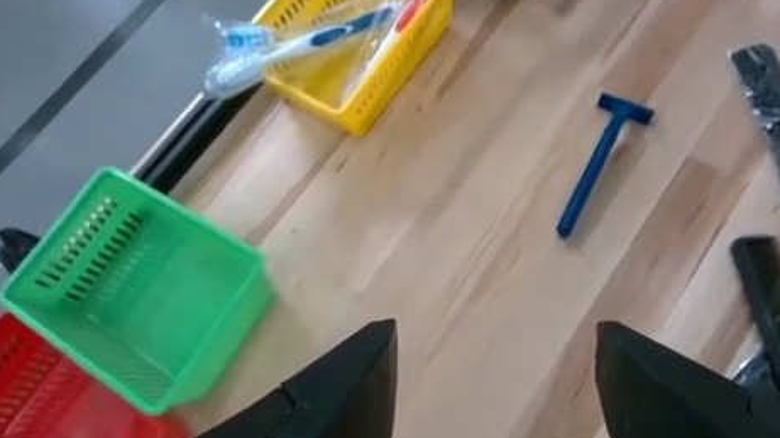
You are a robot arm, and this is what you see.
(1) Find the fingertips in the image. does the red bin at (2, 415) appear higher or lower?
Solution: Lower.
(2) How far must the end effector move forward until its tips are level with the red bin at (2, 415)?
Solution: 22.1 centimetres.
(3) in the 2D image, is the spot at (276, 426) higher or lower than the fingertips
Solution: Lower.
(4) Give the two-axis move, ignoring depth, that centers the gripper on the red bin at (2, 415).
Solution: Left 32.0 centimetres and down 17.7 centimetres.
